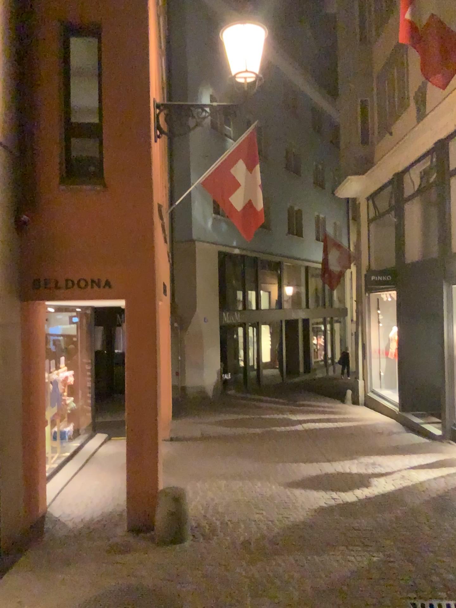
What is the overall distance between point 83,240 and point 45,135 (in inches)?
39.9

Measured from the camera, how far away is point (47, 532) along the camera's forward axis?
4379mm

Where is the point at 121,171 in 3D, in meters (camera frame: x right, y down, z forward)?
(-0.99, -1.18, 4.74)

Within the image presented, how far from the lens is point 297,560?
12.8ft

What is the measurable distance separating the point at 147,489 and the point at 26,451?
1.11 meters

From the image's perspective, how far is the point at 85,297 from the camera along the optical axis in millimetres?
4703

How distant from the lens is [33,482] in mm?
4449

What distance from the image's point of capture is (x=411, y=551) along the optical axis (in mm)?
4105

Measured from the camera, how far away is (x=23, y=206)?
4598 millimetres

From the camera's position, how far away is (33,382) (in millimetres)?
4574

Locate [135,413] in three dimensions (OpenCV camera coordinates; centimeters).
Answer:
(-84, 106, 463)

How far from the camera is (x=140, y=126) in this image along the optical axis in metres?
4.76

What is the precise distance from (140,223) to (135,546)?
2.79m

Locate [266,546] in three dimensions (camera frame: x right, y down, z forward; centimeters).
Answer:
(32, 205, 417)

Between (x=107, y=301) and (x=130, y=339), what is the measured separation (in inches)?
17.5

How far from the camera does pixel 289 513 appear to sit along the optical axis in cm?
489

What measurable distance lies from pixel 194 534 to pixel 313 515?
118cm
